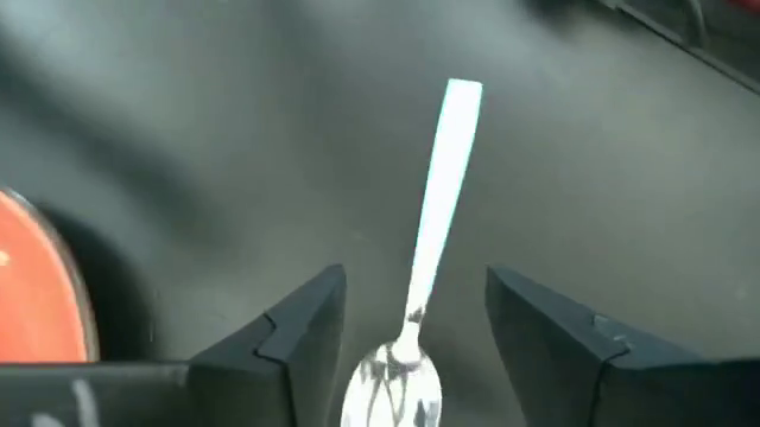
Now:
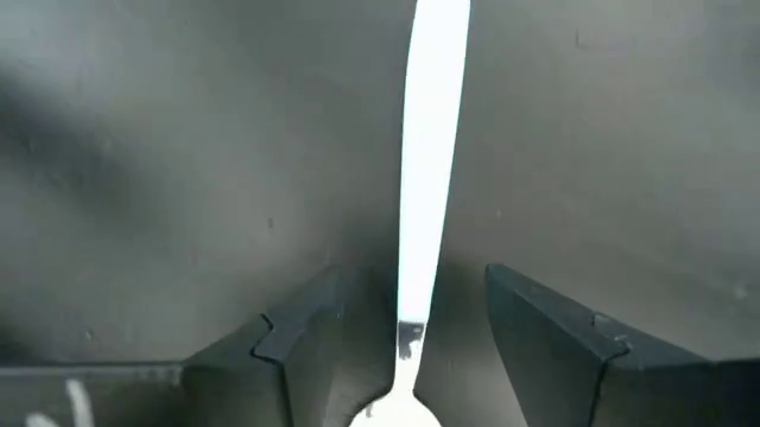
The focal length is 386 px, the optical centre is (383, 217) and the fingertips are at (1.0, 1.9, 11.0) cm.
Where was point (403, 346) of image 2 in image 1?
[410, 314]
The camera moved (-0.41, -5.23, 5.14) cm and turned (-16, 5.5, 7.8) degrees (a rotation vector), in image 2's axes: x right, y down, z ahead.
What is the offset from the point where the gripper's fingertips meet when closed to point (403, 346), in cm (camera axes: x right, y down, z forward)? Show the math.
Match in image 1: (410, 314)
Lens distortion: small
Corrected for the turn = (410, 314) rotated by (16, -5.5, -7.8) degrees = (378, 202)
Parallax in y = 202 - 346 = -144 px
Pixels from centre = 202 - 217 = -15 px
Depth = (focal length * move down - pixels from centre * move ahead) / parallax = (386 * (-5.23) - (-15) * 5.14) / (-144) = (-2018.78 - (-77.1)) / (-144) = -1941.68 / (-144) = 13.5 cm
Right of the camera = (x - centre x) * depth / focal length = (403 - 383) * 13.5 / 386 = 0.7 cm
Down from the camera = (y - centre y) * depth / focal length = (346 - 217) * 13.5 / 386 = 4.5 cm
From the fingertips = (right, down, depth) - fingertips = (0.7, 4.5, 13.5) - (1.0, 1.9, 11.0) = (-0.3, 2.6, 2.5) cm
Between the fingers? no
